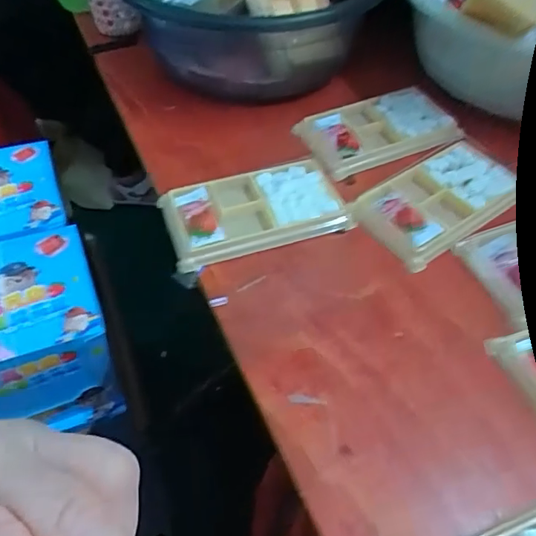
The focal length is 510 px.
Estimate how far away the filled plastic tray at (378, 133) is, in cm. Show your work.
Edge pixels: (291, 130), (463, 135)
Physical size ≈ 15.7 cm
Size in the image = sqrt((463 - 291)^2 + (135 - 130)^2) = 172 px
Distance = focal length * physical size / size in the image = 510 * 15.7 / 172 = 46.6 cm
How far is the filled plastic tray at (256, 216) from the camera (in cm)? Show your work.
Edge pixels: (169, 234), (335, 189)
Physical size ≈ 13.4 cm
Size in the image = sqrt((335 - 169)^2 + (234 - 189)^2) = 172 px
Distance = focal length * physical size / size in the image = 510 * 13.4 / 172 = 39.7 cm
